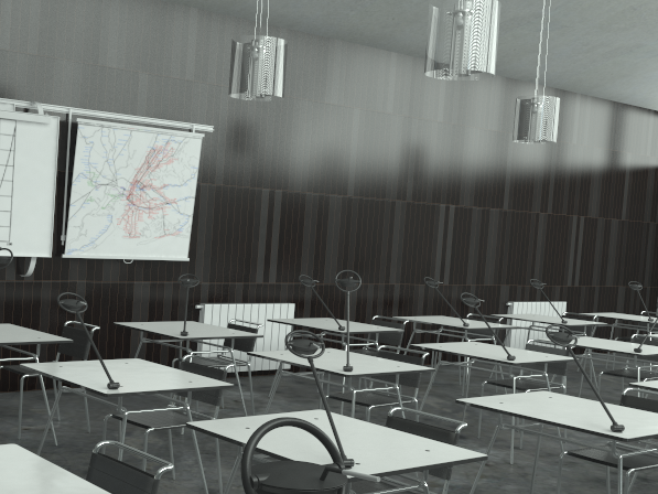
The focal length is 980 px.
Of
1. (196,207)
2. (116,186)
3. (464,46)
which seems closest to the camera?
(464,46)

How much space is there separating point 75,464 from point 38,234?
240 cm

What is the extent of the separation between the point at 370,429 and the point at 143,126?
496 cm

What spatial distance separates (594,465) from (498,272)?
5.16 metres

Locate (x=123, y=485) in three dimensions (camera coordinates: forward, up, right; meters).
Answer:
(2.93, -0.73, -0.62)

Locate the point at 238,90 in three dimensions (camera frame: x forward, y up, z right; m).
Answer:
(6.19, 0.99, -0.57)

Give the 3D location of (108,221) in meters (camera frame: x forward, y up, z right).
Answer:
(7.84, 0.21, -1.79)

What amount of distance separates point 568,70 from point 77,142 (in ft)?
20.2

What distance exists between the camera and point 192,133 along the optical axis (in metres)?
8.25

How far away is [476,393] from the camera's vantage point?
9.02 metres

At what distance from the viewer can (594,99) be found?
41.0ft

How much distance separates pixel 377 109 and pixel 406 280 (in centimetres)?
182

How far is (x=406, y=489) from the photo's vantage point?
3437 millimetres

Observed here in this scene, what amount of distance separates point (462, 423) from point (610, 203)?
9608 mm

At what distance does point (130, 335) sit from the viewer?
8170mm

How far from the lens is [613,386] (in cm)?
1004

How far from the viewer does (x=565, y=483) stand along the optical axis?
5.86 meters

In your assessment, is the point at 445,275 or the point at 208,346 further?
the point at 445,275

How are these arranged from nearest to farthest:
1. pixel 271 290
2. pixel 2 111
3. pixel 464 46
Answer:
1. pixel 464 46
2. pixel 2 111
3. pixel 271 290

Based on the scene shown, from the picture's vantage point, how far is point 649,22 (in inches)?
406

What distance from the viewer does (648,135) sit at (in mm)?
13353
